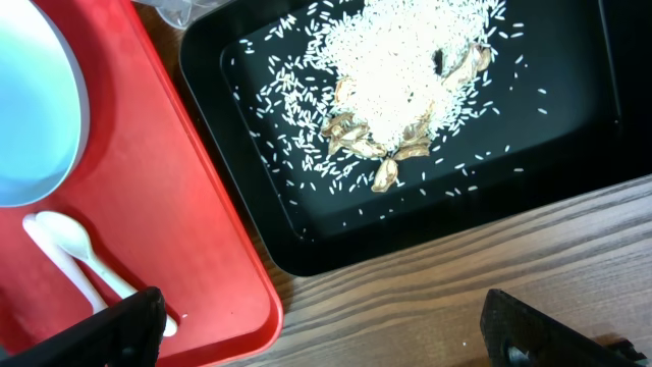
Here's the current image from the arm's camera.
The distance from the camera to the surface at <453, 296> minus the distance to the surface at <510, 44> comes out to 2.3 inches.
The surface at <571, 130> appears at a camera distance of 8.9 inches.
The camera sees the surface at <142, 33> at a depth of 9.0 inches.
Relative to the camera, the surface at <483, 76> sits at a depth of 8.7 inches.
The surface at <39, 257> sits 12.2 inches from the camera.
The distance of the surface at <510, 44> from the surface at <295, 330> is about 11.2 inches.
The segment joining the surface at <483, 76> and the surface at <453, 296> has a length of 6.8 inches.
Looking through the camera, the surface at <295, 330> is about 11.8 inches away.
